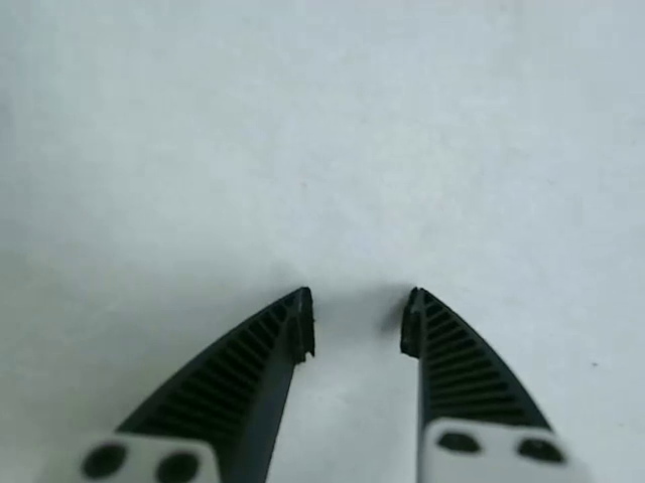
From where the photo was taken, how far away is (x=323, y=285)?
5.51 inches

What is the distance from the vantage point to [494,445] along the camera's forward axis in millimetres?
75

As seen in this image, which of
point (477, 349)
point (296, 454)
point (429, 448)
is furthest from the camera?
point (296, 454)

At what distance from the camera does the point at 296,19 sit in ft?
0.394

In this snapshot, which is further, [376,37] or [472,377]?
[376,37]

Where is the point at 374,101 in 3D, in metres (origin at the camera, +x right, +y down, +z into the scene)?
(0.011, -0.039, 0.127)

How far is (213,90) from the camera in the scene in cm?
12.2

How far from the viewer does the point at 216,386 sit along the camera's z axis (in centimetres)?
9.3

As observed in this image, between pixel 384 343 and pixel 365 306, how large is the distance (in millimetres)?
15

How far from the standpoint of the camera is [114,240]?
5.15 inches

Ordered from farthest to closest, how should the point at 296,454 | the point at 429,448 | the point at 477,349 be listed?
1. the point at 296,454
2. the point at 477,349
3. the point at 429,448

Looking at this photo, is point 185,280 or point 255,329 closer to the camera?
point 255,329

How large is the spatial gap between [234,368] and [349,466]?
84 mm

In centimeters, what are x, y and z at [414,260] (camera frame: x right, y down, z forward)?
(2.5, 0.6, 14.1)

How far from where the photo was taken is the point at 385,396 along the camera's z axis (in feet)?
0.500

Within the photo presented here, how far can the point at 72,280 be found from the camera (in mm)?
133

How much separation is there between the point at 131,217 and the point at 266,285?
4.3 cm

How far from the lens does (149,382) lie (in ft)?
0.470

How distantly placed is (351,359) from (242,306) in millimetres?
39

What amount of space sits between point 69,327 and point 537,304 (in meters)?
0.146

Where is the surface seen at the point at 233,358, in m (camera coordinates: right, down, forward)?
(-0.022, 0.025, 0.099)

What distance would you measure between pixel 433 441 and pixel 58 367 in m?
0.119

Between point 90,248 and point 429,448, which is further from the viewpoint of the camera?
point 90,248
